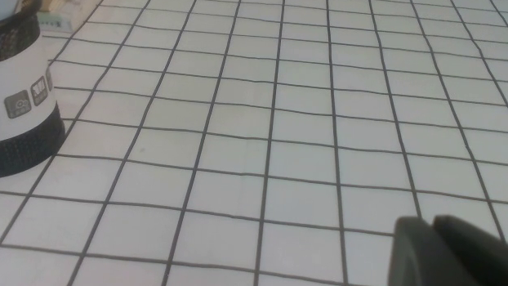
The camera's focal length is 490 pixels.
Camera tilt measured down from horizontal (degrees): 39
